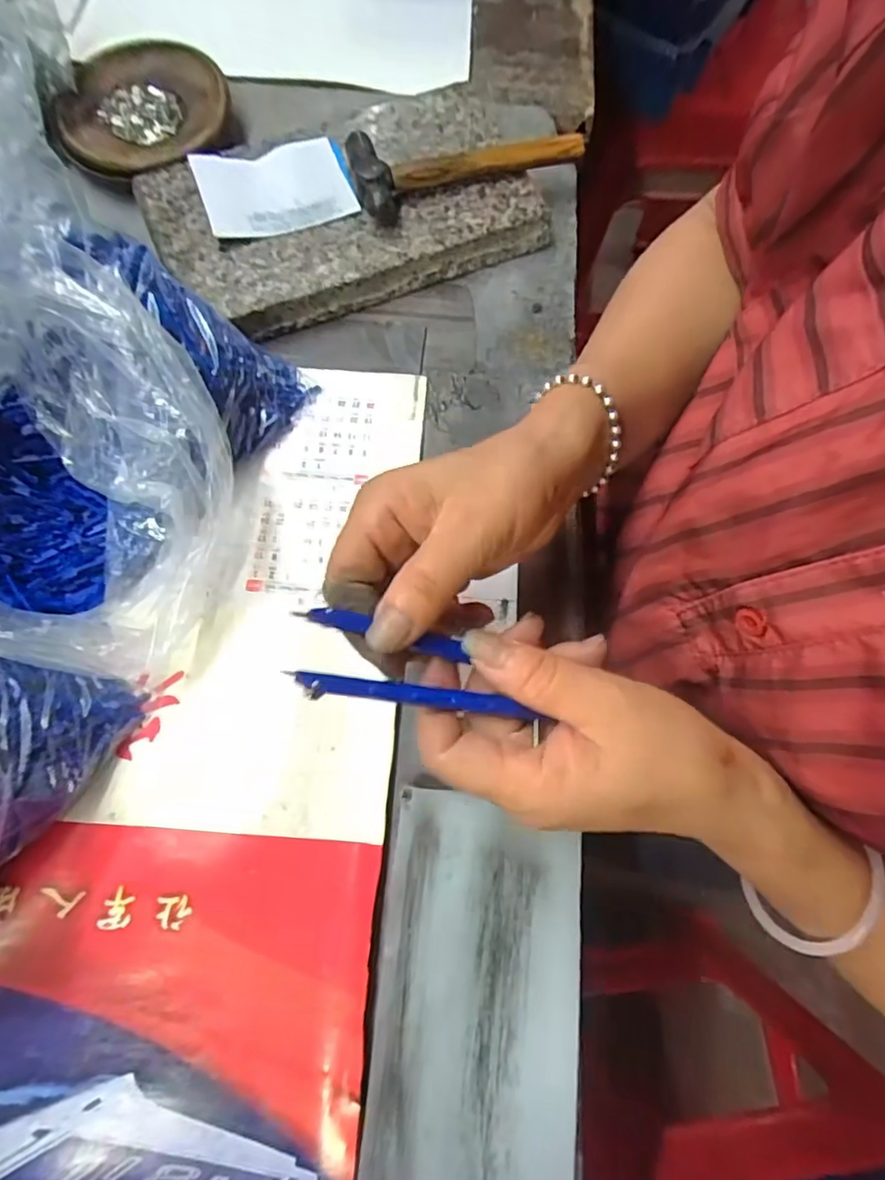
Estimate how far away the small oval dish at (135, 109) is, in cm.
40.7
